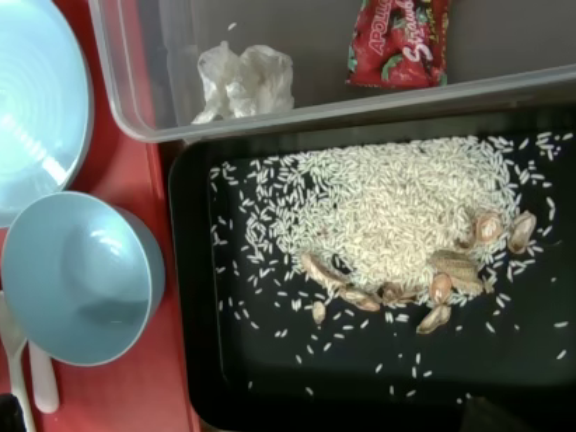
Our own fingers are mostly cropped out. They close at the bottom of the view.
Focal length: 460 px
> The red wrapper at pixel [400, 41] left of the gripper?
No.
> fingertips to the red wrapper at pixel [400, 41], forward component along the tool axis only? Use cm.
21.2 cm.
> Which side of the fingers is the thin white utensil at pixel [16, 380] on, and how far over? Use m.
0.194 m left.
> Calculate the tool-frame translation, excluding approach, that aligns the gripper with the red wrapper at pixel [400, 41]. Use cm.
8.9 cm right; 7.3 cm up.
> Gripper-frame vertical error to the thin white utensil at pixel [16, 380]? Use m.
0.191 m down.
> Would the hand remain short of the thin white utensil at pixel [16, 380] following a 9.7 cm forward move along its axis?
Yes.
